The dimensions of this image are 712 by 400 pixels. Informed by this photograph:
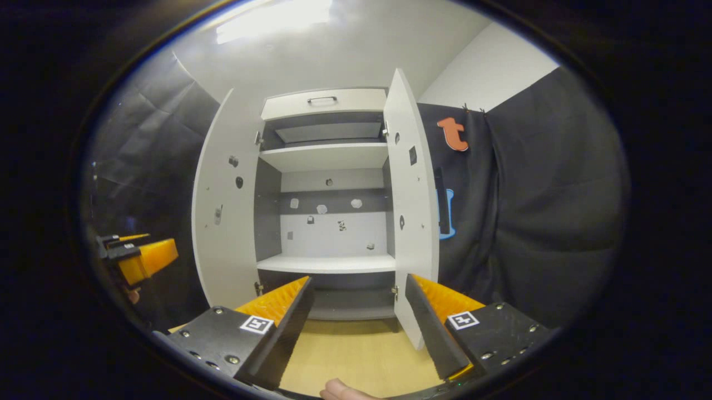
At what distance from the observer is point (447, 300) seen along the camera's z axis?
10.0 cm

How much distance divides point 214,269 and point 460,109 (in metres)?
1.660

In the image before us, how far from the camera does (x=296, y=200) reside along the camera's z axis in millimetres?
843

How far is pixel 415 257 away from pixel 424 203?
13.8 centimetres

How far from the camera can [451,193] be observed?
3.089ft

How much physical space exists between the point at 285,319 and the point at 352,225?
0.765m

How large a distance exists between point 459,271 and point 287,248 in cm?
100.5

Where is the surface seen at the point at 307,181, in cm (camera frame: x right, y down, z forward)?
(-24.5, -12.7, 85.7)

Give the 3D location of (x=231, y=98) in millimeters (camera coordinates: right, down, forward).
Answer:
(-350, -334, 314)

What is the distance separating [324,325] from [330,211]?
605 millimetres

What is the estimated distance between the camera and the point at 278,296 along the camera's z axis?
0.110 metres

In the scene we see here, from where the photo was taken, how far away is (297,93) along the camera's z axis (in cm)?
59.5

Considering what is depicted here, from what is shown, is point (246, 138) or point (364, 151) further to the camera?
point (364, 151)

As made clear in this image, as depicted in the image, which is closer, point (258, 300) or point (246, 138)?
point (258, 300)

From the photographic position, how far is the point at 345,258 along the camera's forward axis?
756 millimetres

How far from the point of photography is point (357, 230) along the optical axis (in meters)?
0.843

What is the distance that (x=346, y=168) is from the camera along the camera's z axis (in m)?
0.857

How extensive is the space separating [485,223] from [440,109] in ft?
3.107

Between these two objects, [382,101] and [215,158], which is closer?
[215,158]

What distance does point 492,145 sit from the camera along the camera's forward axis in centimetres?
93.3

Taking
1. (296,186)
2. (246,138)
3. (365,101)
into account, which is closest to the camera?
(246,138)

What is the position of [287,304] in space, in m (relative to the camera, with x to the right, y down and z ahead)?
(-0.049, 0.081, 0.102)

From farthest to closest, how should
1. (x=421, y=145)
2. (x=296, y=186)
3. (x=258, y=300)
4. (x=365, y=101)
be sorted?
(x=296, y=186)
(x=365, y=101)
(x=421, y=145)
(x=258, y=300)
